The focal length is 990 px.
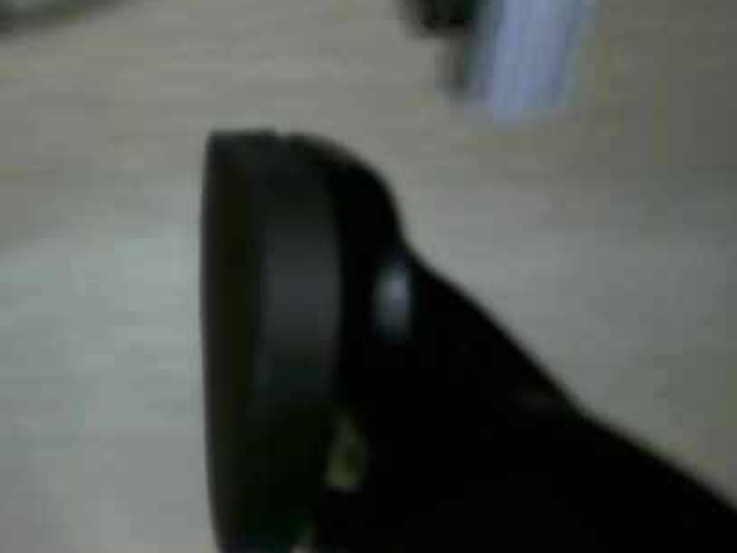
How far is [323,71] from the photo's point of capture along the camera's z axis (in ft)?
1.17

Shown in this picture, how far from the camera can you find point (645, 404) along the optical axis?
0.46 meters

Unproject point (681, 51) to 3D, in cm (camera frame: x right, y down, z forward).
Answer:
(10.1, -7.6, 37.4)

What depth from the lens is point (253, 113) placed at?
0.36 meters

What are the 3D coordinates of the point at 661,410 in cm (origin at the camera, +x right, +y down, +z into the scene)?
(11.7, 5.6, 46.1)

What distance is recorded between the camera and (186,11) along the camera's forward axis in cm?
33.5

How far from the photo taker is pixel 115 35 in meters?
0.34

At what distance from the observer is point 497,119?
379mm

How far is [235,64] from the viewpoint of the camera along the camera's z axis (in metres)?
0.35

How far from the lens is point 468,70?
365 mm

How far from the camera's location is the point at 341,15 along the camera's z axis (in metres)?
0.35
